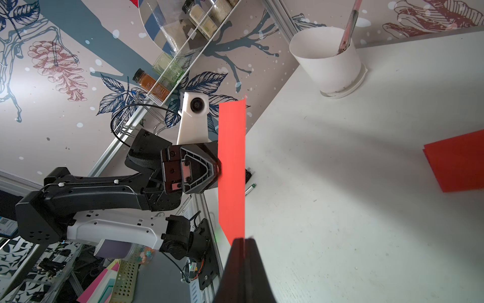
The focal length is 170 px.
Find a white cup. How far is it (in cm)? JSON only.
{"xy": [333, 71], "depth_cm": 40.9}
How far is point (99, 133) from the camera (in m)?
0.616
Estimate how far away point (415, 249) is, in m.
0.234
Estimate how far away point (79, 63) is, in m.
0.543
